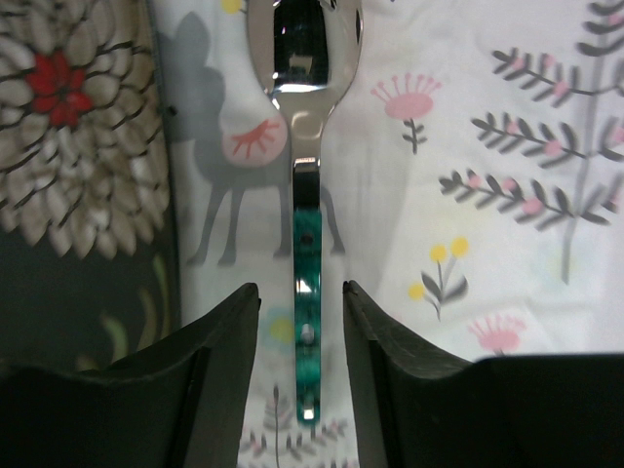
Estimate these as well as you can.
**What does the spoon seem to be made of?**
Shiny metal, with a green handle end

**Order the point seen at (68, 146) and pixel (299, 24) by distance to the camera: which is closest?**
pixel (299, 24)

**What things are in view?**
A spoon with a green handle end lies on a white patterned cloth beside a dark item with a floral design, with two black gripper fingers at the bottom.

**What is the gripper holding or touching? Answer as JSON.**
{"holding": null, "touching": null}

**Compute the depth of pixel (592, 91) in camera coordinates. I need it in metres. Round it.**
0.14 metres

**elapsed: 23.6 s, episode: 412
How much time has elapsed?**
23.6 s

